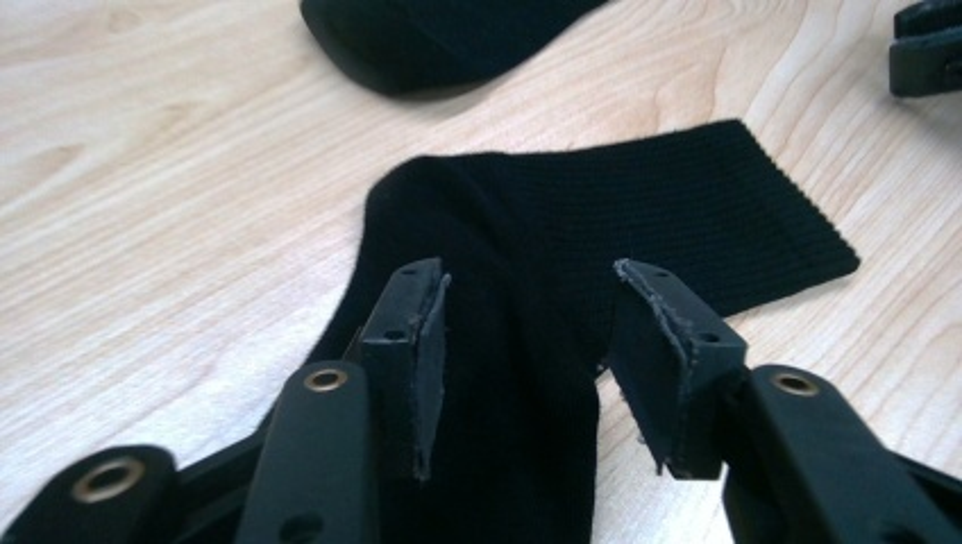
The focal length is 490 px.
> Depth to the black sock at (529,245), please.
5.8 inches
